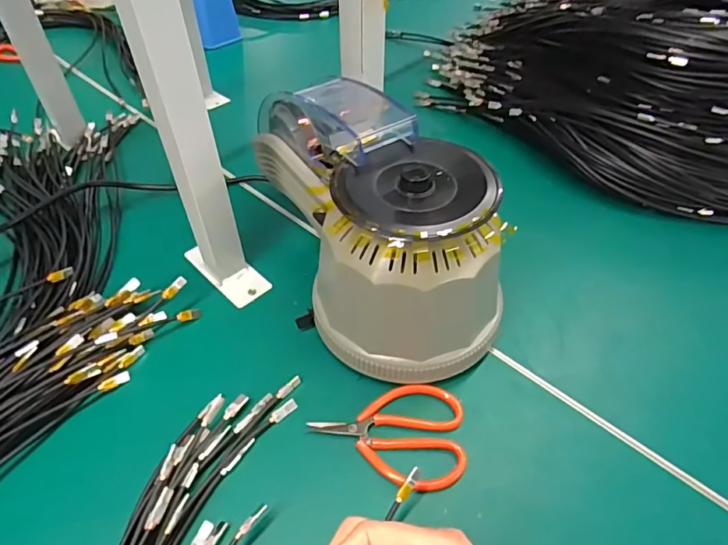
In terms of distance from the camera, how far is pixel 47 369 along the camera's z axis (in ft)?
1.255

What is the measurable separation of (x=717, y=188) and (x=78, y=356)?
0.633 metres

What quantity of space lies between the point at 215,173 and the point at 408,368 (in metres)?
0.218

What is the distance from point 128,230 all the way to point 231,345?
0.199m

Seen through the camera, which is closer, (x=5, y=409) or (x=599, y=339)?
(x=5, y=409)

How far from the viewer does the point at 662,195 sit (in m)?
0.540

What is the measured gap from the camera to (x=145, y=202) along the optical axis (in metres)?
0.575

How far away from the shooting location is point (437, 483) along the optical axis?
1.132 ft

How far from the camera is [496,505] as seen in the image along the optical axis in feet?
1.137

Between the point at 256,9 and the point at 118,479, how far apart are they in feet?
2.991

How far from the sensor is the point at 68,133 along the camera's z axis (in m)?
0.629

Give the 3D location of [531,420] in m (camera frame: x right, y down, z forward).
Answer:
(0.126, 0.111, 0.376)

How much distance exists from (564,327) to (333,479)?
24.5cm

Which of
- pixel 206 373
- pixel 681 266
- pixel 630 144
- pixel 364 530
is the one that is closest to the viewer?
pixel 364 530

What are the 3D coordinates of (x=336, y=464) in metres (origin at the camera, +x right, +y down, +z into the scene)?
(-0.020, 0.139, 0.359)

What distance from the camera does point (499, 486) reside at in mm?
355

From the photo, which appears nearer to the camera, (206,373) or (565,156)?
(206,373)

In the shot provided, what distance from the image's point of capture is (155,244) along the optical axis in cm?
53.4

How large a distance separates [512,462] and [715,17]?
0.500 metres

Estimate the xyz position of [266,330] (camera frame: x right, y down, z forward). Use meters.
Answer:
(-0.087, 0.052, 0.445)

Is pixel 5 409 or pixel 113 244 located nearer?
pixel 5 409

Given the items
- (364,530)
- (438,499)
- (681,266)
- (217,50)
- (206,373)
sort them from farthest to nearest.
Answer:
(217,50) → (681,266) → (206,373) → (438,499) → (364,530)

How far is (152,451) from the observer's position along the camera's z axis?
0.393 metres
